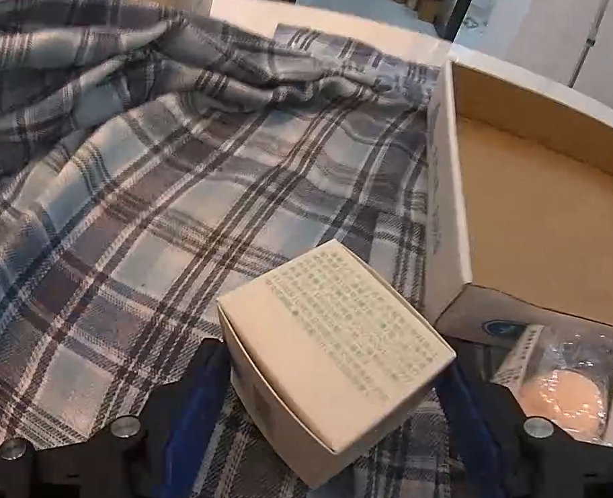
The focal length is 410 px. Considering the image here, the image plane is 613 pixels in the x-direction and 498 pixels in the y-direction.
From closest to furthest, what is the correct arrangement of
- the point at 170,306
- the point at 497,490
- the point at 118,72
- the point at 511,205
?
the point at 497,490, the point at 170,306, the point at 118,72, the point at 511,205

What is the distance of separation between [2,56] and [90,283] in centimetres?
11.7

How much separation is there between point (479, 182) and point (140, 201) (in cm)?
19.0

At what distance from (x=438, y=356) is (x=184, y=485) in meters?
0.069

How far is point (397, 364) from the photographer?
100 millimetres

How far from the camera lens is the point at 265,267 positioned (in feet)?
0.573

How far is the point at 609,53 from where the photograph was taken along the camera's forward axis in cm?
112.9

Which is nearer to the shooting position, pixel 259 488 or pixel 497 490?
pixel 497 490

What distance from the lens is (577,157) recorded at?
26.9 centimetres

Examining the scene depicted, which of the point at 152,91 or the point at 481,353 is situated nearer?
the point at 481,353

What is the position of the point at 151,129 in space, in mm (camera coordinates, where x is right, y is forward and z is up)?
(-82, 199, 62)

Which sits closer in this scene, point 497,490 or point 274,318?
point 497,490

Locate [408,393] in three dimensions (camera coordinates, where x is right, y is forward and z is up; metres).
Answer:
(0.025, 0.095, -0.036)

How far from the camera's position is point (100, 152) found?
6.87 inches

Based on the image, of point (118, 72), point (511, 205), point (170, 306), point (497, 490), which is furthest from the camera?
point (511, 205)

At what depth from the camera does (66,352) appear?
133mm

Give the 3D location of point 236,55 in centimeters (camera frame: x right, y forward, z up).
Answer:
(-4.1, 21.8, 11.1)

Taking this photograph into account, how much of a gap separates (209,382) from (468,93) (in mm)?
253

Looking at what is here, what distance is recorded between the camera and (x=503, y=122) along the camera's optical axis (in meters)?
0.266

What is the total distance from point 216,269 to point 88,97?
0.117 metres

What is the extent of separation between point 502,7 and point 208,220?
1.697 m

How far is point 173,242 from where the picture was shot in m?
0.172

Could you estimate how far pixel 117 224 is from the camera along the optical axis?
17.1 centimetres
